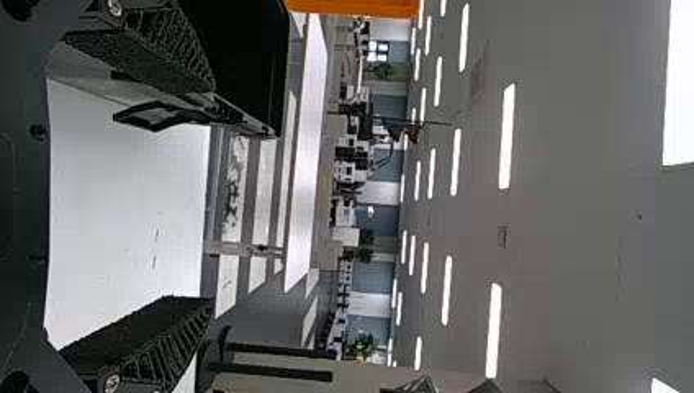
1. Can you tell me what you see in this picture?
Turned on its side, the picture shows a big indoor workspace with white tables, desks and plants in the background, and black ridged gripper fingers on the left.
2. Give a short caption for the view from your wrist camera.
Sideways view of a large office
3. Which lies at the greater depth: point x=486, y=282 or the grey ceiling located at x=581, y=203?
point x=486, y=282
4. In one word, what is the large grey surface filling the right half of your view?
Ceiling
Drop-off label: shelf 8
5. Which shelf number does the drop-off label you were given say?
Shelf 8
